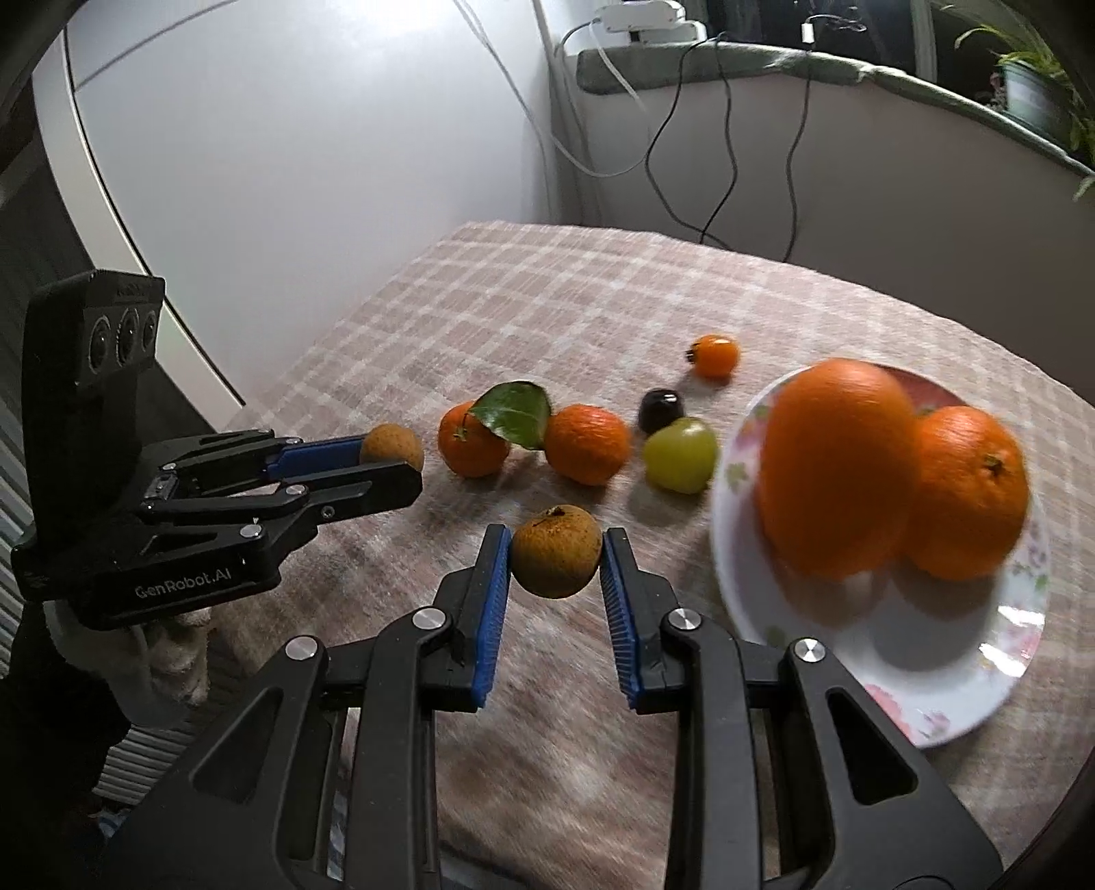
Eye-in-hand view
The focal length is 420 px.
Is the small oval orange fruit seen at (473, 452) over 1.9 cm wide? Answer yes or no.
yes
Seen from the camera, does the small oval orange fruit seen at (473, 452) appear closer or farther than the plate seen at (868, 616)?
farther
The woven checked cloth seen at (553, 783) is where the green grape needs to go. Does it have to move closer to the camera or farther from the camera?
closer
